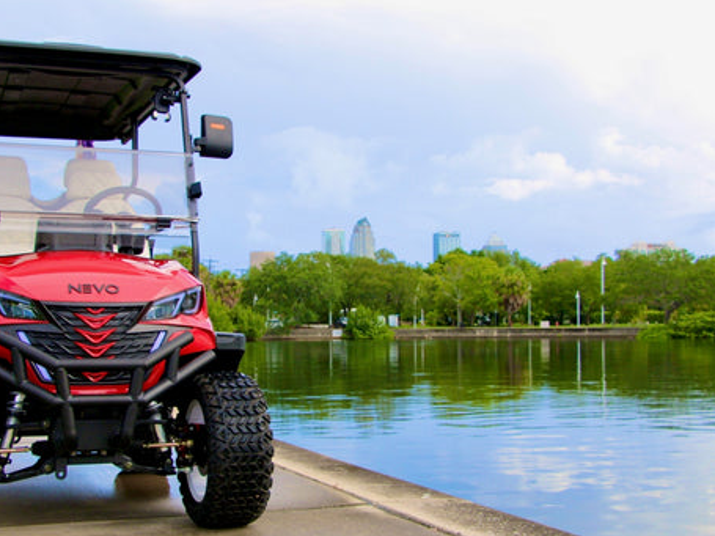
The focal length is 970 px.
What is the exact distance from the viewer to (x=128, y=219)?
6.41 m

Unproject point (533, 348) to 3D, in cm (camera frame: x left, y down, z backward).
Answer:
(-1103, 504, -6125)

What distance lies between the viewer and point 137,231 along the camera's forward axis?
6.45 metres

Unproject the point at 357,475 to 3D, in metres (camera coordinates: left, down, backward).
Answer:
(0.00, 1.79, -8.35)

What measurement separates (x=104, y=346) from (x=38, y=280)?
533 millimetres

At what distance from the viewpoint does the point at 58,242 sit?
249 inches

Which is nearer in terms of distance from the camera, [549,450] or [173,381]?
[173,381]

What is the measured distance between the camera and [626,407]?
2047 centimetres

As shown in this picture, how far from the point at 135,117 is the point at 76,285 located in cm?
263

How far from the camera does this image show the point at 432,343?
78312 millimetres

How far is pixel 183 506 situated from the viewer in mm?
6977

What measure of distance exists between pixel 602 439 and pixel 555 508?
5.52m

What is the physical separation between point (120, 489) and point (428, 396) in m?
16.2

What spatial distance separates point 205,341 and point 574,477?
7592 millimetres

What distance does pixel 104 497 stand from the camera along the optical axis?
24.1 feet

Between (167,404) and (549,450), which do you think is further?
(549,450)

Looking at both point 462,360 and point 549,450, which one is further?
point 462,360

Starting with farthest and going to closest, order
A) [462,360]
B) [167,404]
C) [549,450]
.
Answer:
[462,360] → [549,450] → [167,404]

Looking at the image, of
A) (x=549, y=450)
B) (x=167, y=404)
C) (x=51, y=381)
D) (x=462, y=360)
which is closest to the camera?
(x=51, y=381)

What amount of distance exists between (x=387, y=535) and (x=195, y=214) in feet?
8.09

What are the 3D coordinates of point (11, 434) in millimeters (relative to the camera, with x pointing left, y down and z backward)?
(2063, 994, -5677)

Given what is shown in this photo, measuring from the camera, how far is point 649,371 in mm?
33355

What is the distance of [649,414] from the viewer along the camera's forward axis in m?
19.2
